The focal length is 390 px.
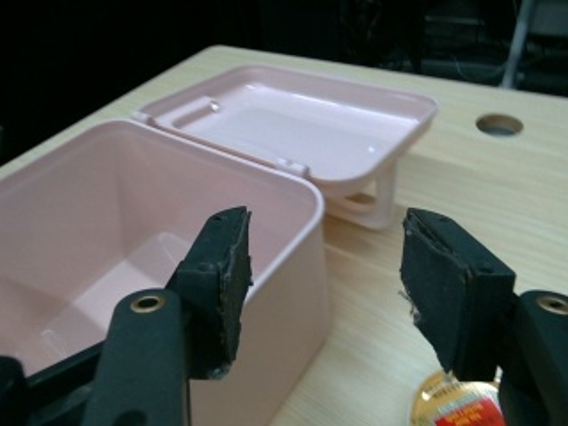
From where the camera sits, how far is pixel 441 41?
206.6cm

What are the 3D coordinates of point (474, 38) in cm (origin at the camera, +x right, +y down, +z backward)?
(101.0, -92.5, -200.3)

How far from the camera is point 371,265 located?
323mm

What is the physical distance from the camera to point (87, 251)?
13.26 inches

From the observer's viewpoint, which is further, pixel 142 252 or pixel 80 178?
pixel 142 252

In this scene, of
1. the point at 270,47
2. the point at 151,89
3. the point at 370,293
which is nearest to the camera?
the point at 370,293

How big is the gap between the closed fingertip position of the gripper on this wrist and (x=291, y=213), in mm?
125

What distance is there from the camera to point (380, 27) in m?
1.971

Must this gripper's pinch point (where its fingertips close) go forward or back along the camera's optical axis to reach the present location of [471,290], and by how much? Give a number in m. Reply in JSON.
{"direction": "back", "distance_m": 0.044}

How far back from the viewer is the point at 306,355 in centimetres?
25.9

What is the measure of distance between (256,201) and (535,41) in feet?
6.287

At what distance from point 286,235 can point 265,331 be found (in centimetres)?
7.6

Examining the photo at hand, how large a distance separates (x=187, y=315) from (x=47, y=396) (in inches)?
0.96

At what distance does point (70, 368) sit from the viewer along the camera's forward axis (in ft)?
0.207

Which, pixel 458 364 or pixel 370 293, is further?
pixel 370 293

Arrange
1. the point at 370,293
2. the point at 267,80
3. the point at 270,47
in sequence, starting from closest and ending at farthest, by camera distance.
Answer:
1. the point at 370,293
2. the point at 267,80
3. the point at 270,47

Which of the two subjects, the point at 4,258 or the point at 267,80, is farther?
the point at 267,80

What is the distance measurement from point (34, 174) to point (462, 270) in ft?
1.024

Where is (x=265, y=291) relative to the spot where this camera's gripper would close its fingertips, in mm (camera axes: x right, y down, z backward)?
(-20, 30, -66)

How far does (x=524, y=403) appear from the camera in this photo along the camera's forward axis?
6.3cm

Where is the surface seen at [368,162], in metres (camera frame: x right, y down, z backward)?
(0.065, -0.039, -0.296)

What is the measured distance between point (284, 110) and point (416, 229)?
303 millimetres

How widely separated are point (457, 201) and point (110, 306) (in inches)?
12.84

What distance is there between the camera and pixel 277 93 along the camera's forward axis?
399 mm

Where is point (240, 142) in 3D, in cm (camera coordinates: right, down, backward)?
(-3.7, -6.1, -33.5)

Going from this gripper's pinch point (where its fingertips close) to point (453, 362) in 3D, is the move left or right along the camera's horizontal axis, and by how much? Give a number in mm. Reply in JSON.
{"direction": "right", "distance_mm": 22}

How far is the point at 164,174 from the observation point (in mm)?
322
